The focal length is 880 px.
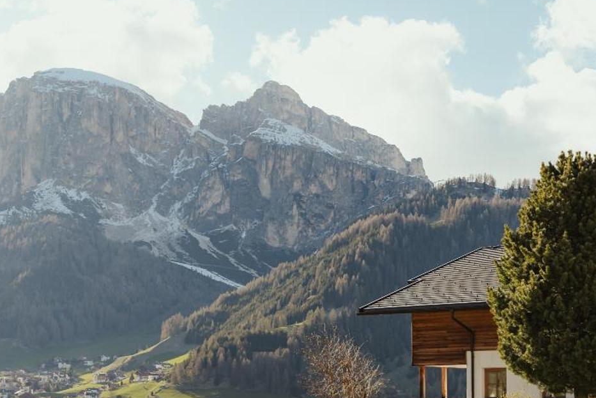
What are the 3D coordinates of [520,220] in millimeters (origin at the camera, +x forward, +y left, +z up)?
(35246, -8953, -894)

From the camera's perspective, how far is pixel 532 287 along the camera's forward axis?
34079mm

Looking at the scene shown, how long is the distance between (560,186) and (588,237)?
2.43m

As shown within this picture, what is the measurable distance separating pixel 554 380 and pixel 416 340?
1287 cm

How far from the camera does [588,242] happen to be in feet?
111

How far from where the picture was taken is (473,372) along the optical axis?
42785 millimetres

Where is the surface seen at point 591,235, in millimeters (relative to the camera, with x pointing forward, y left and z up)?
(34067, -11433, -1436)

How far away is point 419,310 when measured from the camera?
1687 inches

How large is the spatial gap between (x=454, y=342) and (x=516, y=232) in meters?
9.61

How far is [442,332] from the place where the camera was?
4443 cm

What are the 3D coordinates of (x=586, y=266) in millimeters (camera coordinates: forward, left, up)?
(33299, -10974, -2595)

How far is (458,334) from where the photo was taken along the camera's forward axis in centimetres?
4385

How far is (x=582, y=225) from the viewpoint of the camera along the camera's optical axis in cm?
3428

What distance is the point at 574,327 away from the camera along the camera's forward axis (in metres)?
33.4

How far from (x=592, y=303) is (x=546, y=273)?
2.03 m

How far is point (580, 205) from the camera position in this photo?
34.8 metres

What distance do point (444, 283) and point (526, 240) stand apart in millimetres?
11334
